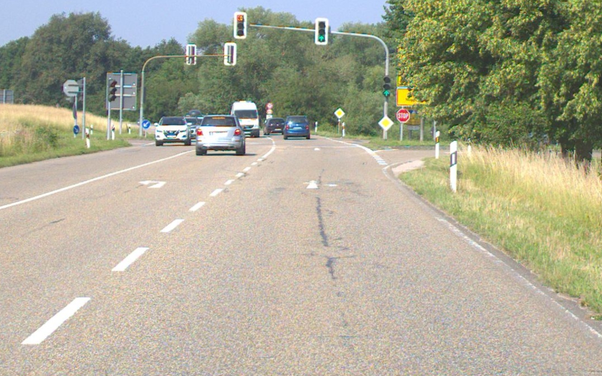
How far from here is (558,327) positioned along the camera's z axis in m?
13.9

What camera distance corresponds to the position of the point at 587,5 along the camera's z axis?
1970 inches

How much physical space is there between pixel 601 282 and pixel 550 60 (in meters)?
33.9

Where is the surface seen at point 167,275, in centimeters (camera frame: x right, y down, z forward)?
(-123, 80, 1789)

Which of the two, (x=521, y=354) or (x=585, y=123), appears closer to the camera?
(x=521, y=354)

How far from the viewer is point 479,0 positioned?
51114 millimetres

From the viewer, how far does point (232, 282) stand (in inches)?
688

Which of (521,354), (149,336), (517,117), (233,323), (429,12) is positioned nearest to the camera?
(521,354)

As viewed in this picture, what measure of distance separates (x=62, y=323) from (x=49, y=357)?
1.90 m

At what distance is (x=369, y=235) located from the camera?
2406cm

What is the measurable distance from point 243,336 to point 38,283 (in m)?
4.35

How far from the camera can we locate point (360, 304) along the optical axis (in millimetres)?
15493

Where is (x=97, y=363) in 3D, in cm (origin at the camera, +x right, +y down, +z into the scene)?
(-123, 106, 1177)

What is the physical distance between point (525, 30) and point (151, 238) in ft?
100

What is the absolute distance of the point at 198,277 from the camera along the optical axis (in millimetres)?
17929

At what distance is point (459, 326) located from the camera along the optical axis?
14073mm

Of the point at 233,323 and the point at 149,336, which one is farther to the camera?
the point at 233,323

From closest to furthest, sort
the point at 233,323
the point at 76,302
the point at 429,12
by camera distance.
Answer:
the point at 233,323 → the point at 76,302 → the point at 429,12

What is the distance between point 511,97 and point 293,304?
120ft

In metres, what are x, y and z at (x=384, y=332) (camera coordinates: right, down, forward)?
(0.59, 1.00, 13.49)

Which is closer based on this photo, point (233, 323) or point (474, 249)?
point (233, 323)

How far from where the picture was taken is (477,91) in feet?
170

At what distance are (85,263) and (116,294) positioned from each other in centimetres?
339
